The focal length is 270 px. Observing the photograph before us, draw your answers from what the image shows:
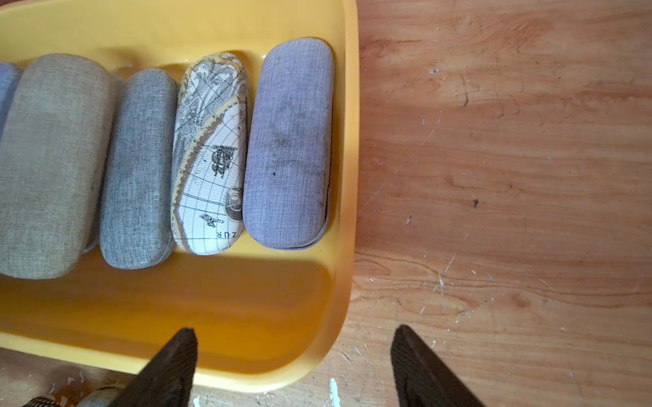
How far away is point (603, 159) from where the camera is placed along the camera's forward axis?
20.4 cm

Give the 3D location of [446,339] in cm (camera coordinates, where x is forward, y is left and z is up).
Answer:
(19.2, -7.7, -8.3)

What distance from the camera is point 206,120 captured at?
19.6cm

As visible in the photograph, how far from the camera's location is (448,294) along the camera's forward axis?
0.197 m

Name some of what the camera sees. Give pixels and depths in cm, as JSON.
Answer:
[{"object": "tray", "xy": [350, 120], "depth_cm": 15.0}, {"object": "map case", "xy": [210, 152], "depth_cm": 19.1}]

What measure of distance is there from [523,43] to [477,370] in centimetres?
22.7

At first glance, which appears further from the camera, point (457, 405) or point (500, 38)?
point (500, 38)

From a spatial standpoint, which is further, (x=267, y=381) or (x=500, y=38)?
(x=500, y=38)

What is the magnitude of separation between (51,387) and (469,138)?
39.0 cm

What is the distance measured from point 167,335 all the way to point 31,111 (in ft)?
0.617

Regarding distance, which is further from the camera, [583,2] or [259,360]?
[583,2]

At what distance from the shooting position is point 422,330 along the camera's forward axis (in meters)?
0.194

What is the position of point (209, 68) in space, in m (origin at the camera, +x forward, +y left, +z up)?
(0.209, 0.097, 0.105)

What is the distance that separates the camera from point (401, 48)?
0.236m

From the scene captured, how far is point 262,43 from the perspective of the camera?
233mm

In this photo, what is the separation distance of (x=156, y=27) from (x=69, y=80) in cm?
8.3

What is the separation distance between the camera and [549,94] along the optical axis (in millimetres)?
216

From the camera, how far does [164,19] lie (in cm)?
21.2
